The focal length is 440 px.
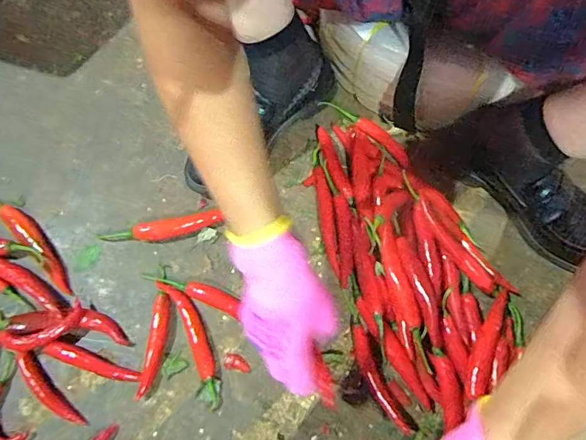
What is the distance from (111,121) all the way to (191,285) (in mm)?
269

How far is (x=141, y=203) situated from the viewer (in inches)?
22.45

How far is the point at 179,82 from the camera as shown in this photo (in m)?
0.318

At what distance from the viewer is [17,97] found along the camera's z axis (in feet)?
2.110

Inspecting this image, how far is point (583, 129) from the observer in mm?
389

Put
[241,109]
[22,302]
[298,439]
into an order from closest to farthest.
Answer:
1. [241,109]
2. [298,439]
3. [22,302]

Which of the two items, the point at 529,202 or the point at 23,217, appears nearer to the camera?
the point at 529,202

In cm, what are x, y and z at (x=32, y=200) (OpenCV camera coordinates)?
(-34.6, -2.5, 58.0)

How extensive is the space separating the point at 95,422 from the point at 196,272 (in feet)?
0.650

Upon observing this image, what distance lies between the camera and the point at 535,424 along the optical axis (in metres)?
0.284

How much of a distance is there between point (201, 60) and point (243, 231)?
0.136 m

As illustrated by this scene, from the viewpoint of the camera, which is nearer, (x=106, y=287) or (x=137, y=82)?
(x=106, y=287)

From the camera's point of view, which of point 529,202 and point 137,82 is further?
point 137,82

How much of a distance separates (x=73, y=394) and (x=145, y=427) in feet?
0.309

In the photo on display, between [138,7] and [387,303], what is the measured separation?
1.243ft

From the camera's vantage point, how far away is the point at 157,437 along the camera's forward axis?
0.485 m

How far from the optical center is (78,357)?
1.635ft

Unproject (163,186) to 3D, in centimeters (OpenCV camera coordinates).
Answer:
(-17.0, -4.4, 57.7)

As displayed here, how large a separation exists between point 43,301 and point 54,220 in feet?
0.360

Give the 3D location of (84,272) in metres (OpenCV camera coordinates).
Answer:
(-0.262, 0.066, 0.548)

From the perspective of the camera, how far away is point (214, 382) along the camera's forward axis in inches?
19.43

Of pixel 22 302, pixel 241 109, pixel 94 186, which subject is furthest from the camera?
pixel 94 186

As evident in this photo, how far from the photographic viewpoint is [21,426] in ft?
1.619
